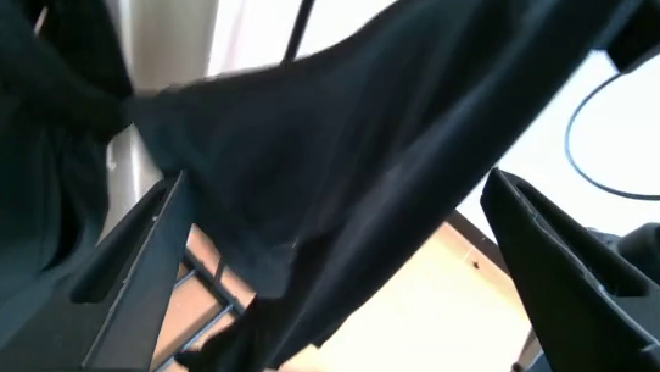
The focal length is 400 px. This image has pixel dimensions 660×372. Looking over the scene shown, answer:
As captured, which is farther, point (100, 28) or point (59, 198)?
point (100, 28)

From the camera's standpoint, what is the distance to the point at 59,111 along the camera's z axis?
0.262 meters

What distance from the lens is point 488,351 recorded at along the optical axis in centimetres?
148.1

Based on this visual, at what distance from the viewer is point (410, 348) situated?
138.0 centimetres

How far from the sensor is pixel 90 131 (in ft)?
0.965

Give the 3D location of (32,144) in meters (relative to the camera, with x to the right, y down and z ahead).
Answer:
(-0.189, -0.026, 0.242)

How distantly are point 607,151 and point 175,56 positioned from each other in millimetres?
1276

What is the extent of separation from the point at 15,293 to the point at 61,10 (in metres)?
0.251

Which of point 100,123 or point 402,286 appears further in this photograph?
point 402,286

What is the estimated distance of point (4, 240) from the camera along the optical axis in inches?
8.19

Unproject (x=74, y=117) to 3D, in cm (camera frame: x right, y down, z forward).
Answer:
(-18.2, -4.9, 27.5)

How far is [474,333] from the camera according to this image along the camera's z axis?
4.948 feet

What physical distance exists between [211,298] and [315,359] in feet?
1.250

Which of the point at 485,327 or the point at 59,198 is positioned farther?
the point at 485,327

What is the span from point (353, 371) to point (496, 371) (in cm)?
56.3

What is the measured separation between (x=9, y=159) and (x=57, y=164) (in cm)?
4.0

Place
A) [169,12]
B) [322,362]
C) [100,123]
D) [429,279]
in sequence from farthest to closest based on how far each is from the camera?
[429,279] → [322,362] → [169,12] → [100,123]

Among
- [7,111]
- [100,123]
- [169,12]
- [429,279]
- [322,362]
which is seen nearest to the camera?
[7,111]

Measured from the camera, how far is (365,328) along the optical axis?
1.362m

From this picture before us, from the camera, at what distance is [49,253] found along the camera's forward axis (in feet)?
0.776

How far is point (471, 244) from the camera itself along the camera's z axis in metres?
1.782

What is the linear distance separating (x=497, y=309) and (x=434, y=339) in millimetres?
361

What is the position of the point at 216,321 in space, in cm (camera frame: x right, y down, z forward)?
(-34.4, 40.7, 116.6)
